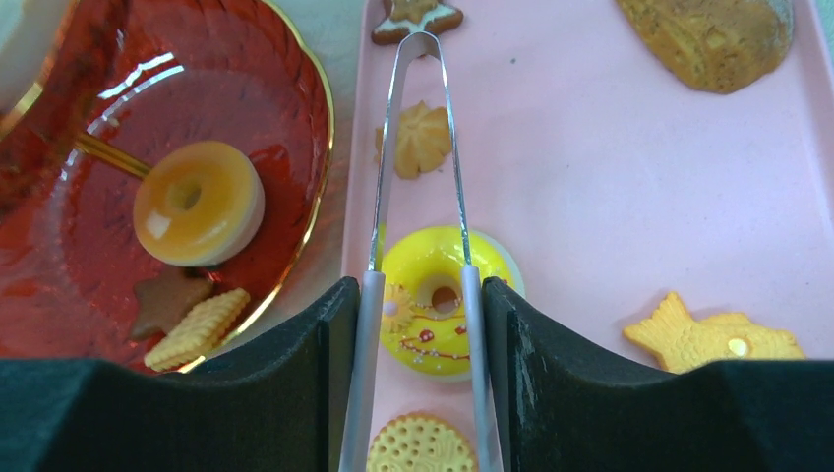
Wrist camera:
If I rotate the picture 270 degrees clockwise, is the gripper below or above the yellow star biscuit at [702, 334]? below
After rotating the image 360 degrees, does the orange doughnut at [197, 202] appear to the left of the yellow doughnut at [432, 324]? yes
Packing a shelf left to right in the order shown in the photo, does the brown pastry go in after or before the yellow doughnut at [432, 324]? after
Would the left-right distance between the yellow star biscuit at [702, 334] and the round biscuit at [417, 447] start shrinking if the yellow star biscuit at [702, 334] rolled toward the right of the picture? no
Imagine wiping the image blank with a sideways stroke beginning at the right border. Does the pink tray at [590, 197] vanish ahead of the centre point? yes
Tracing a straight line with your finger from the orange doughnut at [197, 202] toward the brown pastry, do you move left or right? right
